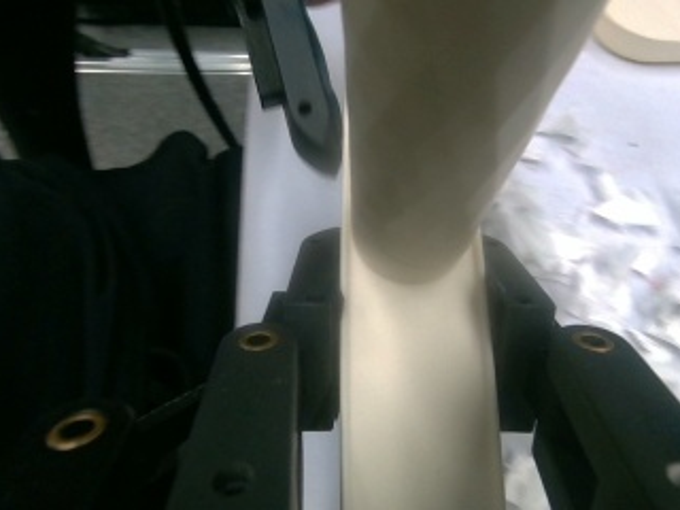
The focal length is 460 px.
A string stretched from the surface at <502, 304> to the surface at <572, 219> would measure 179 millimeters.
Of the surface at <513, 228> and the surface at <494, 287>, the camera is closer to the surface at <494, 287>.
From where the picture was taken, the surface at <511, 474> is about 167 millimeters away.
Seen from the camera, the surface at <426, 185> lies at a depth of 73 millimeters.
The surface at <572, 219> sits 230 millimeters from the camera.
